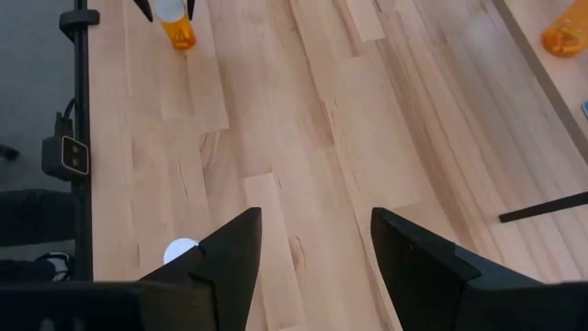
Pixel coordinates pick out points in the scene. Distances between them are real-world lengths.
Please estimate how far the point at (98, 157) lies from the point at (161, 233).
approx. 14.3 cm
Need depth of the point at (26, 203) from the camera.
approx. 70.4 cm
Estimate how far the point at (165, 141) lies from the point at (25, 135) in the physical scene.
approx. 121.0 cm
